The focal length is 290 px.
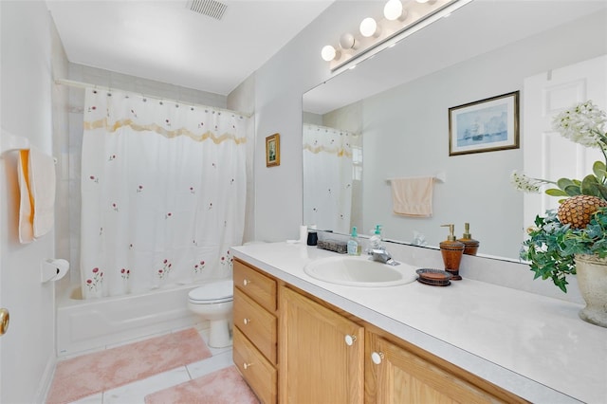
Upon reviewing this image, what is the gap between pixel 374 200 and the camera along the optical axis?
5.14 ft

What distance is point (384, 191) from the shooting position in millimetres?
1505

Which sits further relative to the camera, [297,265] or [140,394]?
[140,394]

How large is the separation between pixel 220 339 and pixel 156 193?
1.33 metres

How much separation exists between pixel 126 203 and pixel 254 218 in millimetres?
1095

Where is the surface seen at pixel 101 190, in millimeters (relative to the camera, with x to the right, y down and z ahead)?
(-1600, -94, 2264)

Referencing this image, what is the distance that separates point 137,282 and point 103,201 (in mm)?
718

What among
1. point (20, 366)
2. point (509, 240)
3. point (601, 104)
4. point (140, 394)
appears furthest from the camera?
point (140, 394)

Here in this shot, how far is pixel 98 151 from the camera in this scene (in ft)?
7.44

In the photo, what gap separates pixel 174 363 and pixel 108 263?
99 cm

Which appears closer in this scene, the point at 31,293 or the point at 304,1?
the point at 31,293

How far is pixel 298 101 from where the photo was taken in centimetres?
215

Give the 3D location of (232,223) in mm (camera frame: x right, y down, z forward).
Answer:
(-697, 211, 2814)

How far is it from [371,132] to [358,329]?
106 cm

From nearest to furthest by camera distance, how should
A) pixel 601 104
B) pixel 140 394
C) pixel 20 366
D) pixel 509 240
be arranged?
pixel 601 104, pixel 509 240, pixel 20 366, pixel 140 394

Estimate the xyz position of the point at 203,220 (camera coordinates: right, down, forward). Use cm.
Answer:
(-95, 17, 270)

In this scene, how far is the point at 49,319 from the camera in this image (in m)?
1.85

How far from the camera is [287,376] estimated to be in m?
1.25

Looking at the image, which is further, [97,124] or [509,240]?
[97,124]

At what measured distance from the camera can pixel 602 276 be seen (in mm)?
667

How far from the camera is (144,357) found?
81.1 inches

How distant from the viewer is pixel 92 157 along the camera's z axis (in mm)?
2242

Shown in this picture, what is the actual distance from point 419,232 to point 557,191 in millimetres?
557
